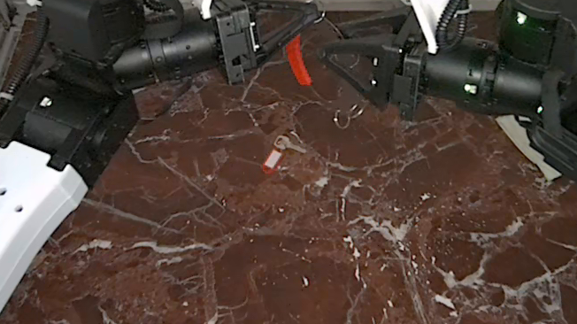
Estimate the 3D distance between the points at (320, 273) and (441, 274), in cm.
16.9
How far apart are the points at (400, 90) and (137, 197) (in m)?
0.579
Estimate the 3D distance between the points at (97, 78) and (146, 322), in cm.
48.6
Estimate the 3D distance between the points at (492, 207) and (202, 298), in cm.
44.7
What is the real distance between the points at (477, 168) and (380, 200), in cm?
16.7
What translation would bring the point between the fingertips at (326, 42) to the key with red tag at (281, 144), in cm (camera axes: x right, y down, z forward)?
-4.6, 14.9, 44.2
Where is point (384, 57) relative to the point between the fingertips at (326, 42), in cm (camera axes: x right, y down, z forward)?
4.4, 1.5, -6.4
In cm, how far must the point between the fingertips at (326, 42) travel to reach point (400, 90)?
10.0
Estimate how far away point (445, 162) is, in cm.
103.6
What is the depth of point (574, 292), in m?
0.895
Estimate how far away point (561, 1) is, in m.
0.468
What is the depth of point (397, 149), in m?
1.043
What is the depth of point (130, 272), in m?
0.915
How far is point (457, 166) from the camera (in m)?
1.027
